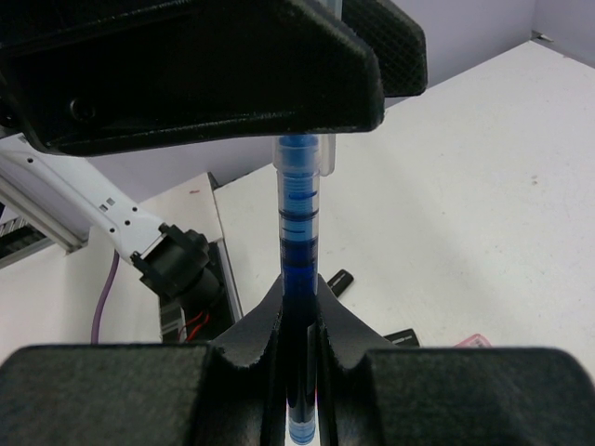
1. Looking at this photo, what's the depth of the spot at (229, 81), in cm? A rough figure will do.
7 cm
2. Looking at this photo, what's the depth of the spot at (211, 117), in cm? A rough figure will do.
7 cm
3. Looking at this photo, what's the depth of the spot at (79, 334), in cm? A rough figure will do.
58 cm
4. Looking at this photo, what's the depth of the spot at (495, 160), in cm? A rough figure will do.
56 cm
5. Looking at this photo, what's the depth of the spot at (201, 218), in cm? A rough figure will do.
67 cm
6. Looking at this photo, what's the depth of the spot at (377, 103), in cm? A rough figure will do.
6 cm
